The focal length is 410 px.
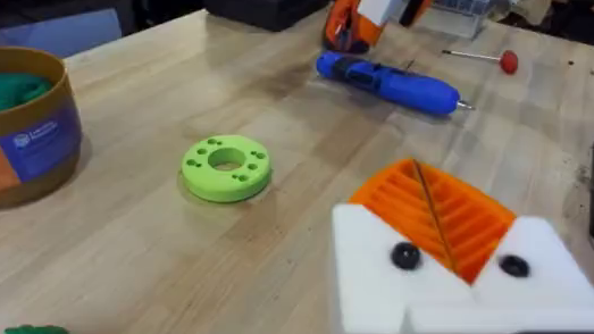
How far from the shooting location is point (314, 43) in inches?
28.20

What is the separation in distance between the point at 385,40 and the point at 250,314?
59.0 cm

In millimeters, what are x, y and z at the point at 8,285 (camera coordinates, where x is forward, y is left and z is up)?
(322, 217, -89)

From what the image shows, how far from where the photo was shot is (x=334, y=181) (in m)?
0.435

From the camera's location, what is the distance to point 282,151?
47.1cm

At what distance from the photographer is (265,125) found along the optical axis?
1.674ft

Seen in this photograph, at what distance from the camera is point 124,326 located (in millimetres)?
301

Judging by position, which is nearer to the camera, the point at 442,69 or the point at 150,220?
the point at 150,220

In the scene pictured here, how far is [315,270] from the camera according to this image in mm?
346

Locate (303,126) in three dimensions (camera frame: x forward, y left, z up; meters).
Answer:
(0.513, -0.009, 0.050)

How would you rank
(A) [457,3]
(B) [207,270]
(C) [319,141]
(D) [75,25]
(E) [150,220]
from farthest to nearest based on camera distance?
(D) [75,25], (A) [457,3], (C) [319,141], (E) [150,220], (B) [207,270]

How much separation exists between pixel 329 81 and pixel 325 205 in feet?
0.868

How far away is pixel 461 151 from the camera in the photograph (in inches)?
19.27

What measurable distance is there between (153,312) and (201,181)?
0.417 ft

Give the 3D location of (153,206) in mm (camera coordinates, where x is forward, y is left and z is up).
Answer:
(394, 133, -36)

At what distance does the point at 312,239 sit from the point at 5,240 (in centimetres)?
25.7

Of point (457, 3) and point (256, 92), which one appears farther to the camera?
point (457, 3)

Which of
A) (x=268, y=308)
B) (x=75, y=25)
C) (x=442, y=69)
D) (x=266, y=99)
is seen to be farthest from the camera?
(x=75, y=25)

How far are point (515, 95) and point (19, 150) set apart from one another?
619 mm

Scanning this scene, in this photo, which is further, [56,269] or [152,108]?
[152,108]

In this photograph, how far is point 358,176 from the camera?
44.4cm

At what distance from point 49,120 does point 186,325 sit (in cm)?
21.0

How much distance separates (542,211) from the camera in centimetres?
41.5
